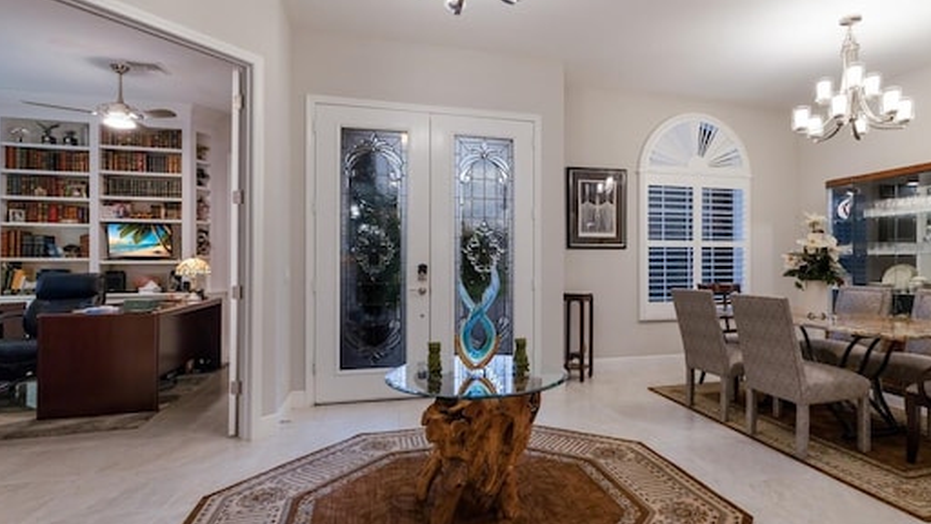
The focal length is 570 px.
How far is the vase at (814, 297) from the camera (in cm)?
424.2
